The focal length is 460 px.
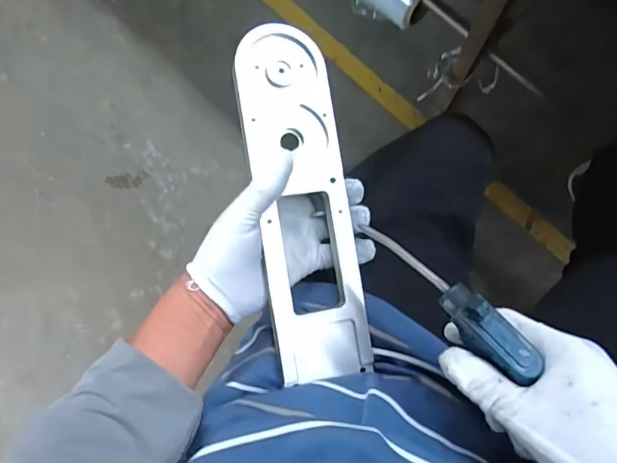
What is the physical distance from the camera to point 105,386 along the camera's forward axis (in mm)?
312

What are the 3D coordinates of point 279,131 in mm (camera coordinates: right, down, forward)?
(-25, -85, 386)

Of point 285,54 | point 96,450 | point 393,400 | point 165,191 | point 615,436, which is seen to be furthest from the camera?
point 165,191

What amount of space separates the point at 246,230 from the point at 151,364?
4.71 inches

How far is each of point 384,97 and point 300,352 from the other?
696 millimetres

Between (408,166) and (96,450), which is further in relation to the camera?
(408,166)

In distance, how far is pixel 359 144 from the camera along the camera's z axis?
0.984 meters

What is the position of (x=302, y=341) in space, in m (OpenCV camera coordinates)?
(-0.005, 0.091, 0.376)

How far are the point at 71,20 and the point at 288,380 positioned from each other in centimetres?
97.9

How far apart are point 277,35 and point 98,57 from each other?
771 millimetres

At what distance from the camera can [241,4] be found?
0.992 metres

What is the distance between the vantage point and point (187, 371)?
346mm

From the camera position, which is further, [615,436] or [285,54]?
[285,54]

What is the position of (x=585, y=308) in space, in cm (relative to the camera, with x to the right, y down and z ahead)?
(30.2, 8.4, 49.8)

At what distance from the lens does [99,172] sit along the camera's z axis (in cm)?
101.5

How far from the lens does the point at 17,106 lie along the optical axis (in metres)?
1.037

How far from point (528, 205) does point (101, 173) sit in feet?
2.942

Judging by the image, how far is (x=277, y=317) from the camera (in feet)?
1.212

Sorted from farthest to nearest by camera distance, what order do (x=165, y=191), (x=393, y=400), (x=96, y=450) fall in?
(x=165, y=191), (x=393, y=400), (x=96, y=450)

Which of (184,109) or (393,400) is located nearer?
(393,400)

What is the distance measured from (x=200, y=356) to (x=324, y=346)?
0.101 meters

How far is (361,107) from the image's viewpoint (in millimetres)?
962

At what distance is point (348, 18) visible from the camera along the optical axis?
2.956 feet
